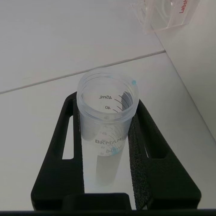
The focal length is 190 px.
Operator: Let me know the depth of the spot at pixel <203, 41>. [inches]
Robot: Maybe 12.9 inches.
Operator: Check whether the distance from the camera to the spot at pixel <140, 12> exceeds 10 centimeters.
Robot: yes
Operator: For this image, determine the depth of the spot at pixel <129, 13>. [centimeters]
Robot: It's 45.6 centimeters away.
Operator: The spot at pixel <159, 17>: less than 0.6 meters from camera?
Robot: yes
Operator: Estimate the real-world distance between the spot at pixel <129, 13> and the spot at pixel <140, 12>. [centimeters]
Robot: Somewhere around 17.0 centimeters.
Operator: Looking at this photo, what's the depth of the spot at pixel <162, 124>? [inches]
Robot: 14.3 inches.
